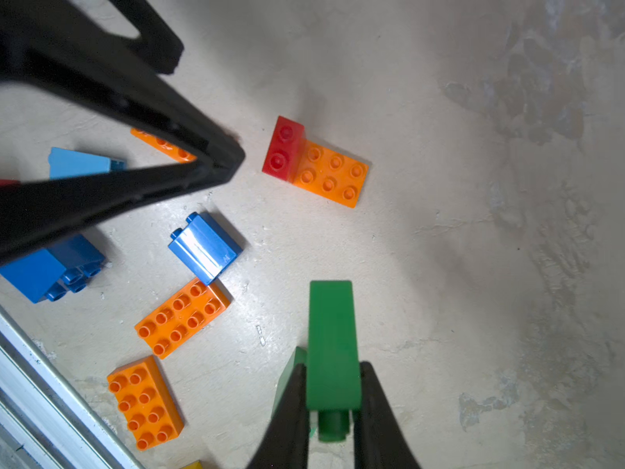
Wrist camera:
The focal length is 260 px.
1. How long would a straight line from the red brick at (x=283, y=148) to the green lego brick at (x=331, y=345) be?
11.1 centimetres.
2. Is the green lego brick at (x=331, y=345) at a shallower depth than the orange plate at (x=332, y=174)?
Yes.
3. the depth at the spot at (x=231, y=169)?
10.0 centimetres.
4. depth of the red brick at (x=283, y=148)
15.8 centimetres.
5. What distance separates the spot at (x=213, y=298) from the camera?
20.6 centimetres.
6. Does the spot at (x=503, y=256) fall at a range of less than 10 centimetres from the camera?
No.
7. depth of the spot at (x=522, y=185)
20.0 centimetres.
8. Any idea how far the spot at (x=522, y=185) is from the orange plate at (x=332, y=174)?
15.5 centimetres.
